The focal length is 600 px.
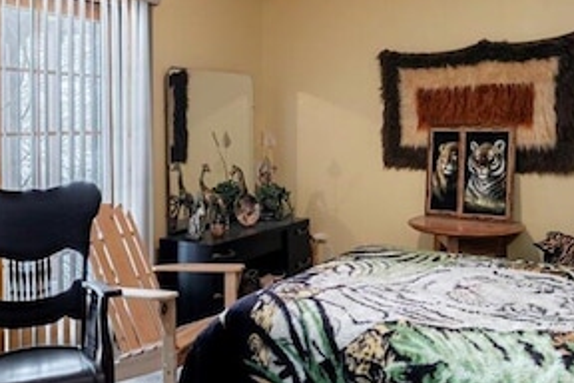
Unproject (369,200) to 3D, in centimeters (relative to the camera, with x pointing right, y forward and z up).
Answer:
(59, 449, -5)

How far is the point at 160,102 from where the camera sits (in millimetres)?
3882

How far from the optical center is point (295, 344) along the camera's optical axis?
2139mm

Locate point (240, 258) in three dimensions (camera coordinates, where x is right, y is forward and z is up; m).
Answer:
(-0.31, 3.81, -0.41)

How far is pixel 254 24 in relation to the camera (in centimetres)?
477

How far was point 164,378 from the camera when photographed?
2.85 meters

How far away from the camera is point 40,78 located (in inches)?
115

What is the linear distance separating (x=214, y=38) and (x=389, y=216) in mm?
1822

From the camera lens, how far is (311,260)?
4572 millimetres

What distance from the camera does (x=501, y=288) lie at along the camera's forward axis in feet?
9.00

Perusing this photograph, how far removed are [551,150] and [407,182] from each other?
94 cm

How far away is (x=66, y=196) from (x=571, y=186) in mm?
2941

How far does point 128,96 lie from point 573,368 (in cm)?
268

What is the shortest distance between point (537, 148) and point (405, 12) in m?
1.28

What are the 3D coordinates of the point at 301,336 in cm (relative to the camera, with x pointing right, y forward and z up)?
(4, 214, -50)

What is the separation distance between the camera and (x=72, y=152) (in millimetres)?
3151

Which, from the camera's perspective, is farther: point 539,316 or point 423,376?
point 539,316

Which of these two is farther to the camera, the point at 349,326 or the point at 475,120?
the point at 475,120

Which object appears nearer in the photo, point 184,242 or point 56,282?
point 56,282

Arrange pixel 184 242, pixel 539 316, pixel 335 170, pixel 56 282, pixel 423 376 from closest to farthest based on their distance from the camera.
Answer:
pixel 423 376 < pixel 539 316 < pixel 56 282 < pixel 184 242 < pixel 335 170

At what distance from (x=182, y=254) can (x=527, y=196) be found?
2.20 metres

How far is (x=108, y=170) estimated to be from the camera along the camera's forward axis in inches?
134

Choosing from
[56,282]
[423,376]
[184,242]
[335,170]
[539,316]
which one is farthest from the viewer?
[335,170]
